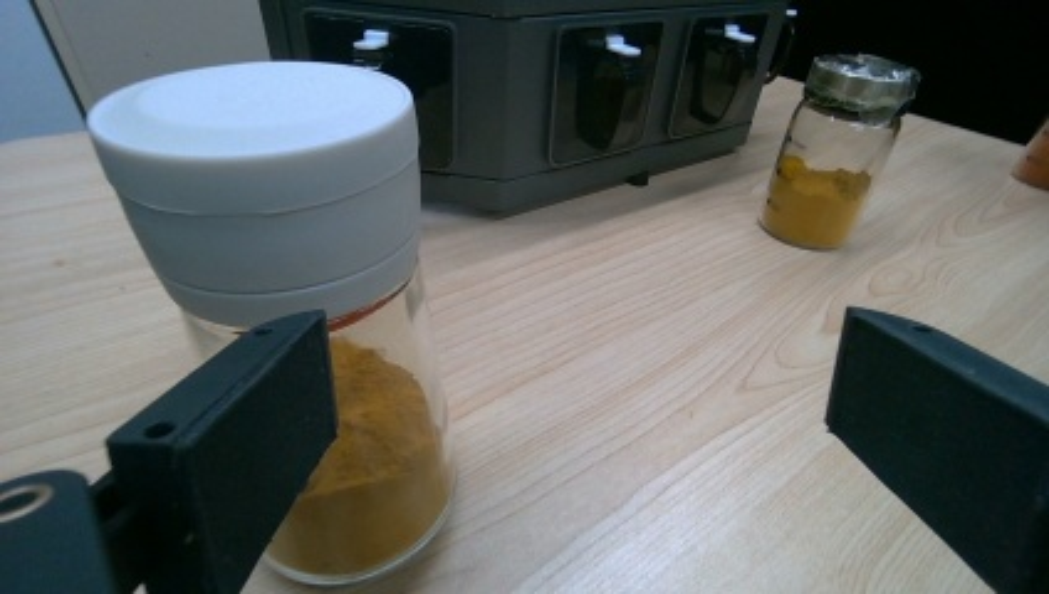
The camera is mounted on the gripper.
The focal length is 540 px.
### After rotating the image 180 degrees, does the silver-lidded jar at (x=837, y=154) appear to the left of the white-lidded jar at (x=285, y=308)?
Yes

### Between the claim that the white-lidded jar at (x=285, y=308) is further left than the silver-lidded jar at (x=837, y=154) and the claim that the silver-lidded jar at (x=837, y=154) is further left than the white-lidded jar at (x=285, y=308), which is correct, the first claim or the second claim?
The first claim

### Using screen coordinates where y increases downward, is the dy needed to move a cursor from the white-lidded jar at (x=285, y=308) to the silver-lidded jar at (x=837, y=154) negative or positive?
Negative

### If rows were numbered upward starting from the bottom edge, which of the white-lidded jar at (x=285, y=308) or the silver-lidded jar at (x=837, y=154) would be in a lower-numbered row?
The white-lidded jar

